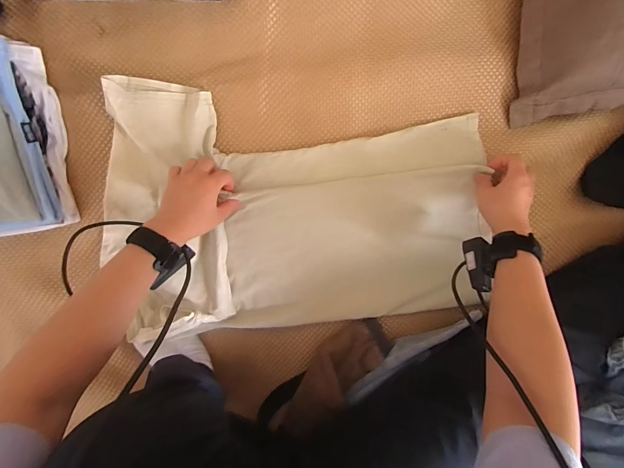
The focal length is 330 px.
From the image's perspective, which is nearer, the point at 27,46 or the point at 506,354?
the point at 506,354

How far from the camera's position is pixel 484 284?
1.396 ft

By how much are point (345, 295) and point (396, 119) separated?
270mm

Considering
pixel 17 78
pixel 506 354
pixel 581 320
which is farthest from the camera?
pixel 581 320

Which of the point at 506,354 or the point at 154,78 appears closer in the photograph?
the point at 506,354

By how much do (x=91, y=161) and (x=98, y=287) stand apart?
0.747 feet

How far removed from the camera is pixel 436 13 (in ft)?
1.544

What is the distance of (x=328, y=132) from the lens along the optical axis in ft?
1.602

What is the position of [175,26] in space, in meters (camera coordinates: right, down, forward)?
(-0.186, -0.282, 0.453)

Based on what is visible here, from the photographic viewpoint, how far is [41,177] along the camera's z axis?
42.8cm

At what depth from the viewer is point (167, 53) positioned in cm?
45.6

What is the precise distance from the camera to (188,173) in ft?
1.428

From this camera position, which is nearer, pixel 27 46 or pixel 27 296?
pixel 27 46

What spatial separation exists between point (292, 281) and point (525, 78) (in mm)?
434

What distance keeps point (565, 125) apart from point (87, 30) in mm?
674

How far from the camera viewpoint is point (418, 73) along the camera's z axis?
466 mm

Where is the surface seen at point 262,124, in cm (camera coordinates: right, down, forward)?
(-7.1, -15.6, 47.8)

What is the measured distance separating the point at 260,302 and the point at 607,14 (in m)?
0.570

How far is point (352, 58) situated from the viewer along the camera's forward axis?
0.465 metres

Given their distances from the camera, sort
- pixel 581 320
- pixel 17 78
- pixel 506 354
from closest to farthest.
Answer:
pixel 506 354, pixel 17 78, pixel 581 320

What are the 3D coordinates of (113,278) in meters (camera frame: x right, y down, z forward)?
(-0.204, 0.045, 0.343)

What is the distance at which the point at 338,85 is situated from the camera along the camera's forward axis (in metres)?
0.469

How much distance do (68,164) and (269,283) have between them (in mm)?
326
